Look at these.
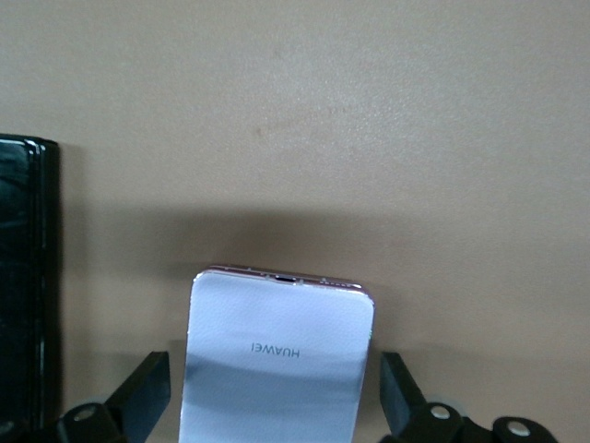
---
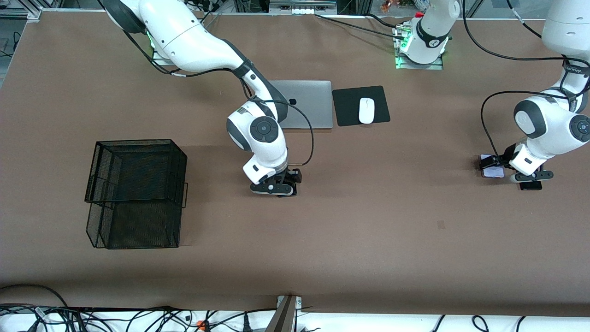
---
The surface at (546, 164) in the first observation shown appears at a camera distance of 151 mm.
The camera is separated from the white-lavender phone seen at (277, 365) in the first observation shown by 147 mm.
